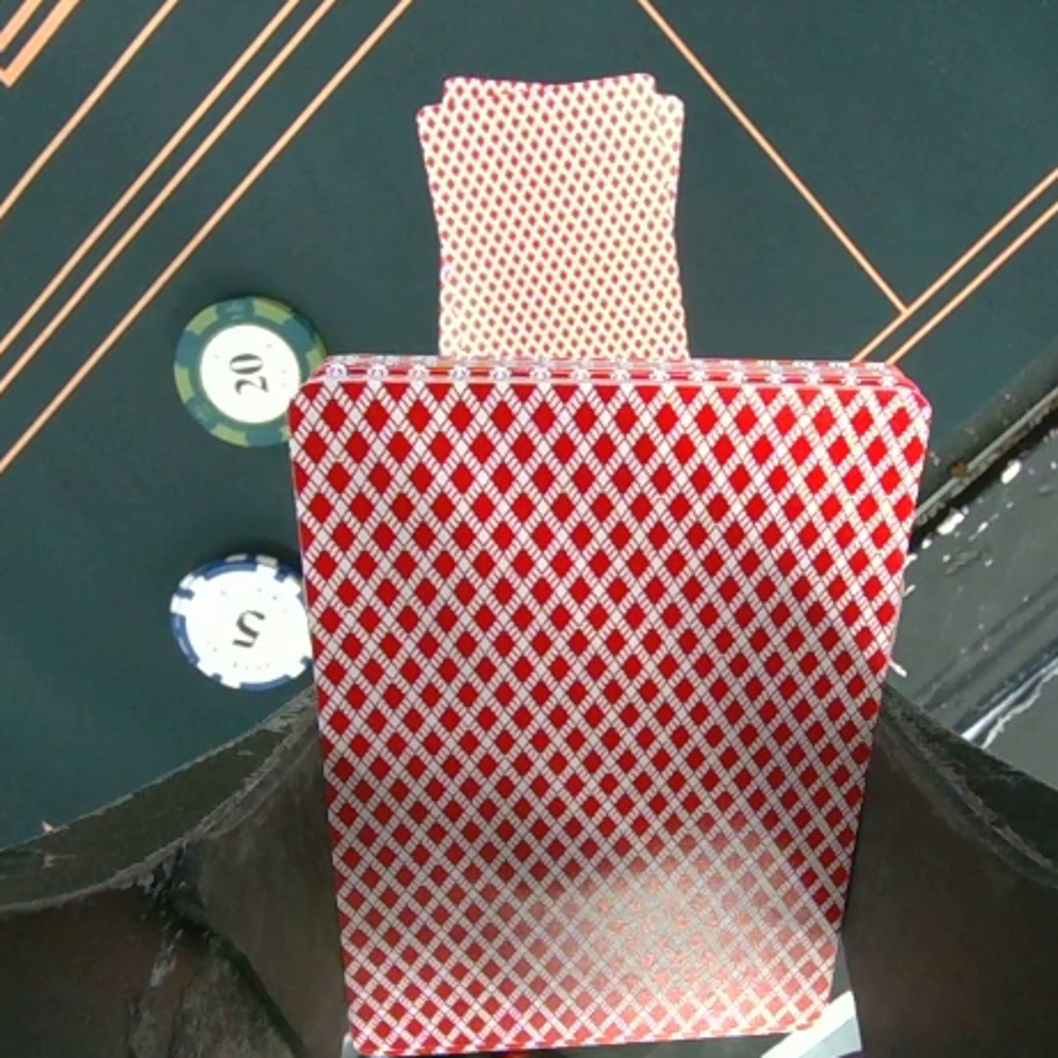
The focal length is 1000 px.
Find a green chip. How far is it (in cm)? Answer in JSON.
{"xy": [249, 368], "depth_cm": 26.8}
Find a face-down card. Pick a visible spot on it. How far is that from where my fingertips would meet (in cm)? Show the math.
Where the fingertips would meet: pixel (607, 676), depth ≈ 14.9 cm
Face-down card: pixel (551, 207), depth ≈ 26.7 cm
Forward = object depth − fingertip depth = 26.7 − 14.9 = 11.8 cm
Right of the fingertips ≈ -1.6 cm
Down from the fingertips ≈ -11.2 cm
Straight-line distance = √(forward² + right² + down²) = √(11.8² + (-1.6)² + (-11.2)²) = 16.3 cm
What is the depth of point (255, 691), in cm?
30.5
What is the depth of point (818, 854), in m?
0.120
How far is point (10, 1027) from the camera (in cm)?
5.3
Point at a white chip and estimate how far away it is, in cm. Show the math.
Location: (239, 620)
Edges: (230, 557), (247, 689)
Span in the image = √((247 − 230)² + (689 − 557)²) = 133 px
True span ≈ 4.0 cm
Depth = focal length × true span ÷ span in the image = 1000 × 4.0 ÷ 133 = 30.1 cm
